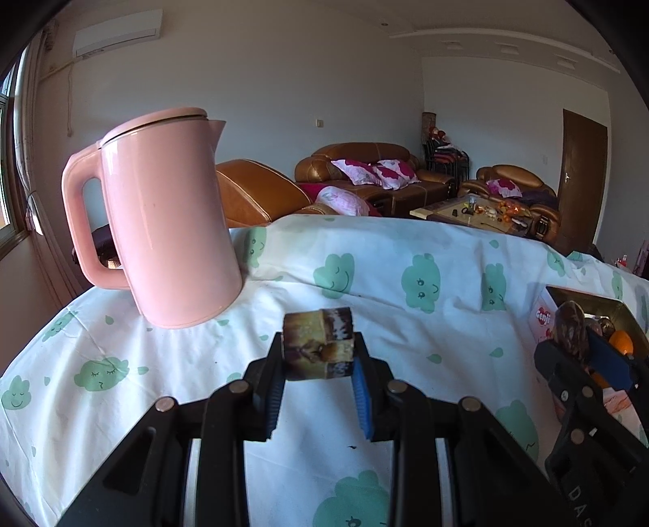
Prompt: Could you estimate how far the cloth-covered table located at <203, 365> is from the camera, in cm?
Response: 19 cm.

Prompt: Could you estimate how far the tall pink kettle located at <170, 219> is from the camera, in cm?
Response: 19 cm.

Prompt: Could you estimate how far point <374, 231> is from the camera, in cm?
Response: 28 cm.

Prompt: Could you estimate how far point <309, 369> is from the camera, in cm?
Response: 10 cm.

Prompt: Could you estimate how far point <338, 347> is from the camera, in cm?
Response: 10 cm.

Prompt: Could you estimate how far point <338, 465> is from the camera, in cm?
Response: 12 cm.

